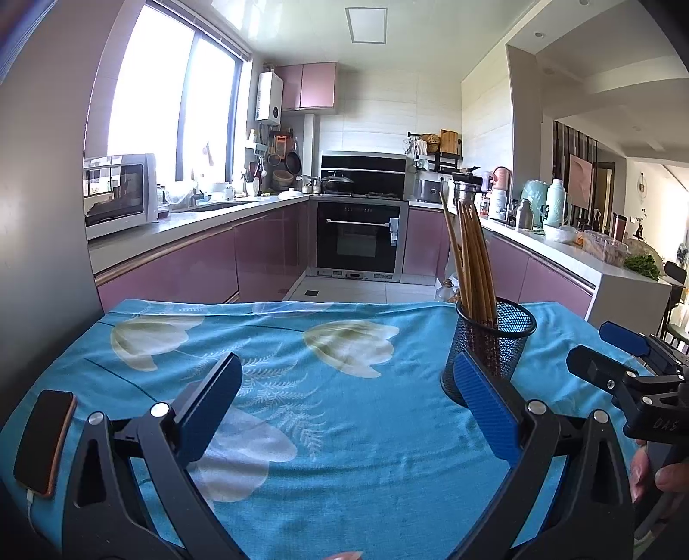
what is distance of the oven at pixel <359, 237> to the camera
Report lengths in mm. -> 2441 mm
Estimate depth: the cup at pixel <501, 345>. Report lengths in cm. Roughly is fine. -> 21 cm
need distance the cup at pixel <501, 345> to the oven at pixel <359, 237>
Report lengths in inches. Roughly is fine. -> 90 in
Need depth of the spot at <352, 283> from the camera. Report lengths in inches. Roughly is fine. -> 98 in
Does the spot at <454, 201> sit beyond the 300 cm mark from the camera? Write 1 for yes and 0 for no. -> 0
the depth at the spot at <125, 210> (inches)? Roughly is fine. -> 24 in
